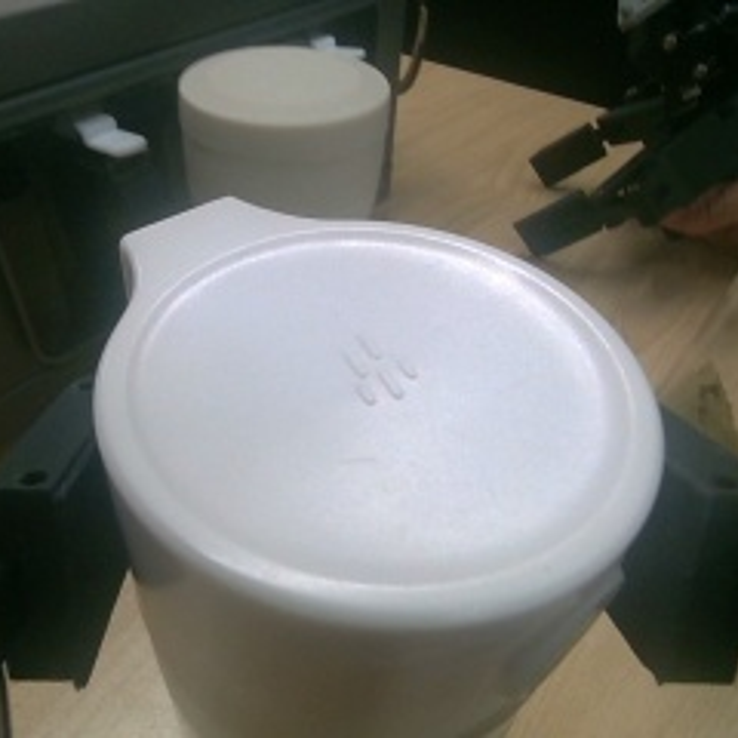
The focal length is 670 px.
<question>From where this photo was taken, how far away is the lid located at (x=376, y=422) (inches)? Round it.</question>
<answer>3 inches</answer>
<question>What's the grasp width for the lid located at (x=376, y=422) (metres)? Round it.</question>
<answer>0.06 metres</answer>
